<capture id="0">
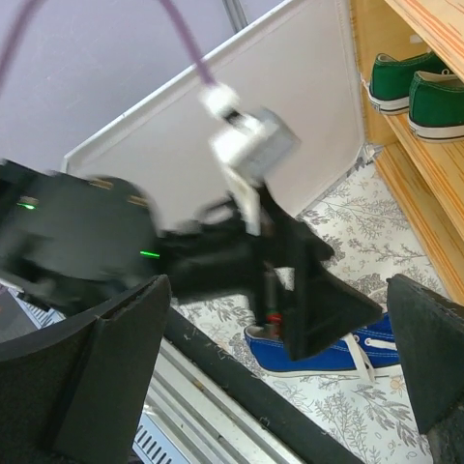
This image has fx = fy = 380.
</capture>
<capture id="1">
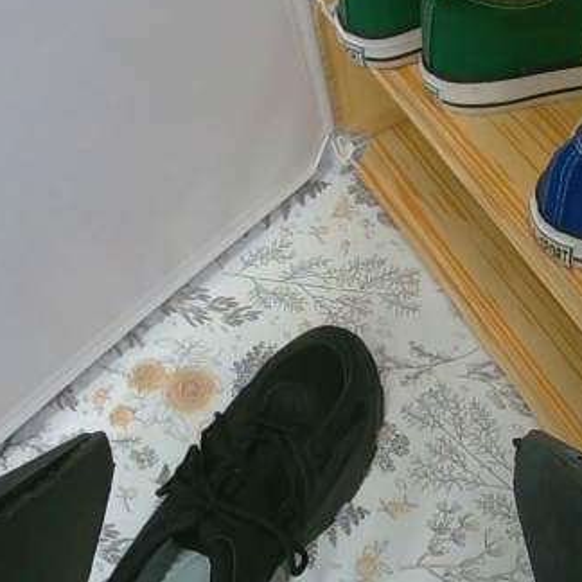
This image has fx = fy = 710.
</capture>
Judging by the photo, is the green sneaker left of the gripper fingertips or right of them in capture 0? right
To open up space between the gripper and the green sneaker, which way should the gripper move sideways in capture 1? left
